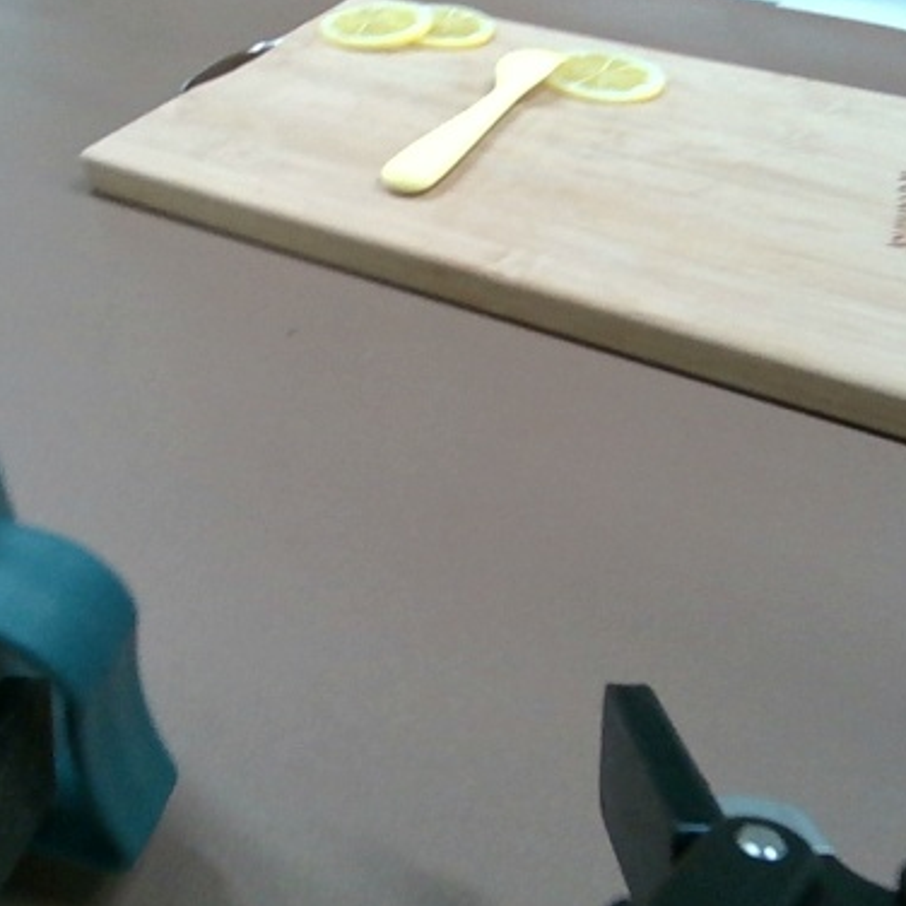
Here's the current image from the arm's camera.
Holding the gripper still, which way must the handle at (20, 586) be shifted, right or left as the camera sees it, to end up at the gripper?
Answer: Right.
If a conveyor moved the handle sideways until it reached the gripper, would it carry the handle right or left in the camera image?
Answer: Right.
